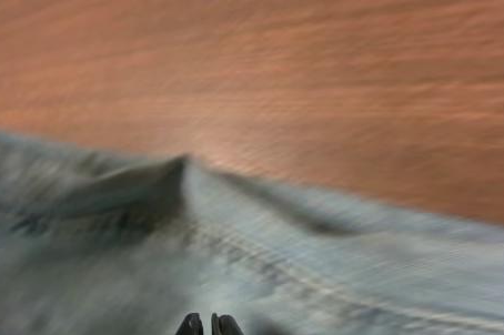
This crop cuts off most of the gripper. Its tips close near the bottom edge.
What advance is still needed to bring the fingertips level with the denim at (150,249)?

65 mm

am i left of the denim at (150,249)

No

